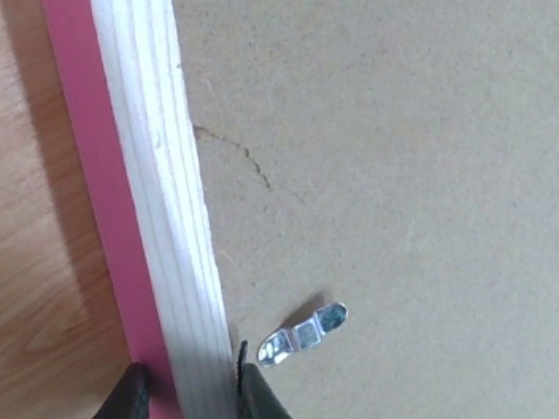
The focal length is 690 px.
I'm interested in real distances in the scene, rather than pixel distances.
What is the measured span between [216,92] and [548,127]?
4.56 inches

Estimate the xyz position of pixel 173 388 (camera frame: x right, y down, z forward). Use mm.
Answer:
(-21, 36, 134)

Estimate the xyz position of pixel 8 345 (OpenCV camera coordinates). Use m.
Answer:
(-0.051, 0.026, 0.123)

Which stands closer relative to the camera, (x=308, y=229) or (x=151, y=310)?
(x=151, y=310)

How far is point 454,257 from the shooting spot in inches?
7.63

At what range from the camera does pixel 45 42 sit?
0.377ft

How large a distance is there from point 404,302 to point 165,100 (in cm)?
9.3

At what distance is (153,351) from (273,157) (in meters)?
0.046

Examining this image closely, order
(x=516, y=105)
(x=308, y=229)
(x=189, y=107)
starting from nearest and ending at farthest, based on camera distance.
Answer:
(x=189, y=107), (x=308, y=229), (x=516, y=105)

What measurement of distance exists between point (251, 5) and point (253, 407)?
2.89 inches

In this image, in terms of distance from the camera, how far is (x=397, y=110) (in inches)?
6.48

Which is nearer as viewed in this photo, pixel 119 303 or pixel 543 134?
pixel 119 303

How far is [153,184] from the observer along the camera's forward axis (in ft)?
0.397

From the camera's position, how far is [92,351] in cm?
13.5

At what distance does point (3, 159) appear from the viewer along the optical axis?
4.53 inches

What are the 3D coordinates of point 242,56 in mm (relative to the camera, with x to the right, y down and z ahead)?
(-8, -29, 133)

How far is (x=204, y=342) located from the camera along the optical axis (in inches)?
5.38

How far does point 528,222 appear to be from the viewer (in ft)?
0.700

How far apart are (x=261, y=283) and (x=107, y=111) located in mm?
53

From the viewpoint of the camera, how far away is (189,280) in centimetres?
13.1

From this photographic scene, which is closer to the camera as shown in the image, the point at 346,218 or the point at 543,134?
the point at 346,218

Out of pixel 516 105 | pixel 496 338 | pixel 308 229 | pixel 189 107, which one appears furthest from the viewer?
pixel 496 338

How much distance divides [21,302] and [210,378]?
0.138 feet
